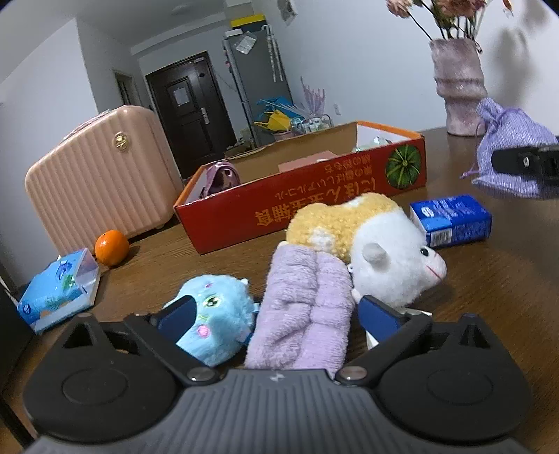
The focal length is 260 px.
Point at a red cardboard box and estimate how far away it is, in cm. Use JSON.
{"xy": [239, 217], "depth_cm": 30.4}
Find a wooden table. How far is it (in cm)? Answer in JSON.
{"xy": [489, 279], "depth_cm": 15.7}
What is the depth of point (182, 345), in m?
0.156
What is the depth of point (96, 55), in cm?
189.0
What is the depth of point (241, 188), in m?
0.286
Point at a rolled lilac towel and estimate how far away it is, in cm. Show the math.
Location: (304, 310)
Edges: (261, 304), (349, 322)
Span in the image = √((349 - 261)² + (322 - 304)²) = 90 px
Actual span ≈ 5.3 cm
Depth = focal length · actual span / span in the image = 260 · 5.3 / 90 = 15.3 cm
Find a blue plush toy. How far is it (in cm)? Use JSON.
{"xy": [218, 314], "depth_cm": 16.8}
